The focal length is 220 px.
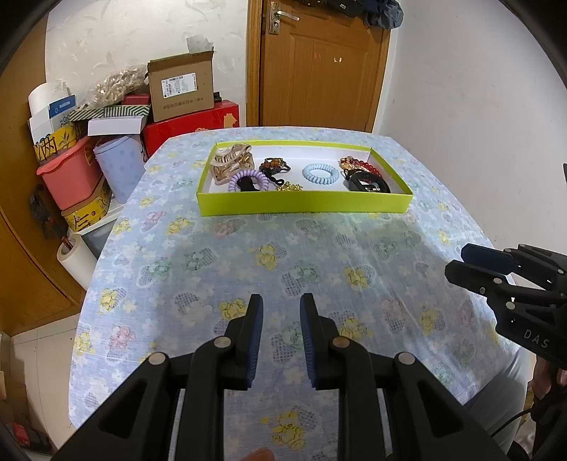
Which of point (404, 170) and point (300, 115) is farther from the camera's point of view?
point (300, 115)

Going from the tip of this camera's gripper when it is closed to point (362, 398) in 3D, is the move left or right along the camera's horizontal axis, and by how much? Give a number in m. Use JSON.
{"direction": "right", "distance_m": 0.024}

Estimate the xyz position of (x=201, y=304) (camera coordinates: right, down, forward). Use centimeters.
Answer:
(-6.7, 5.2, 17.3)

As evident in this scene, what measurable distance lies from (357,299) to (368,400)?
142mm

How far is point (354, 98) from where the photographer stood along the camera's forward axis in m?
1.07

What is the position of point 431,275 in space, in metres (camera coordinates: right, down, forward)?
(0.172, 0.037, 0.202)

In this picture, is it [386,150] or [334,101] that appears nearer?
[386,150]

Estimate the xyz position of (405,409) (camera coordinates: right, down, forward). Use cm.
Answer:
(3.8, 5.0, 4.3)

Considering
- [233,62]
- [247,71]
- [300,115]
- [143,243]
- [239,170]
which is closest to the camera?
[143,243]

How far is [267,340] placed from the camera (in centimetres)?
15.6

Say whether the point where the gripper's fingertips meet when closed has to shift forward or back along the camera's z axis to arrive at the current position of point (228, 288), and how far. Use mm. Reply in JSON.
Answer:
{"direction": "forward", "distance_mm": 55}

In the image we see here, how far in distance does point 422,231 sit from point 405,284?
105 millimetres

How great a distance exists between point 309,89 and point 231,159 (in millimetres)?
975

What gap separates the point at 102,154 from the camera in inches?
20.27

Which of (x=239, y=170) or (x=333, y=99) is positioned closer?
(x=239, y=170)

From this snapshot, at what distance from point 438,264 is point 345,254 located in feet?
0.41

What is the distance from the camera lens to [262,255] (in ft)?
0.69

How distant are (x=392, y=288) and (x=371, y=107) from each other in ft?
4.81

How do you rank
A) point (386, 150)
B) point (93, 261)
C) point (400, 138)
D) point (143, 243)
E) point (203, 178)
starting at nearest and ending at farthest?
point (143, 243), point (203, 178), point (386, 150), point (93, 261), point (400, 138)

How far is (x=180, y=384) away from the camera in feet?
0.21

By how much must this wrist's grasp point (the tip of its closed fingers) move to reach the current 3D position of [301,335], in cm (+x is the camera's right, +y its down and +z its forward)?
(1.7, 3.7, 2.9)

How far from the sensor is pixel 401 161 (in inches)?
15.85

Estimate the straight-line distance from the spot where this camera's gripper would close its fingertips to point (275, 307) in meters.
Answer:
0.05

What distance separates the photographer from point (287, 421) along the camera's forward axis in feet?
0.37

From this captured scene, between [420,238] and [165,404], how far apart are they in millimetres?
296

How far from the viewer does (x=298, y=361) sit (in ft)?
0.48

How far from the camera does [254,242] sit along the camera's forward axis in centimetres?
22.3
